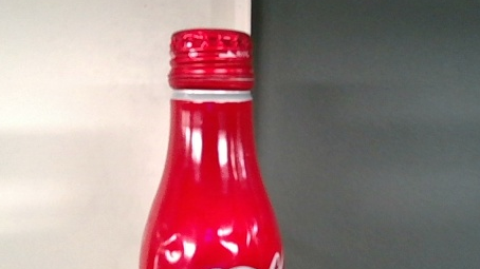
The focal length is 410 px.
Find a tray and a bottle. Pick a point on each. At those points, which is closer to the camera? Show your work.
Tray: at (30, 92), depth: about 26.1 cm
Bottle: at (210, 262), depth: about 11.7 cm
Depths: 11.7 < 26.1
Closer to the camera: bottle
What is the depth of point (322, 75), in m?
0.262
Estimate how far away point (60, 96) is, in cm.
26.2
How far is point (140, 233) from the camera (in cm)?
27.8
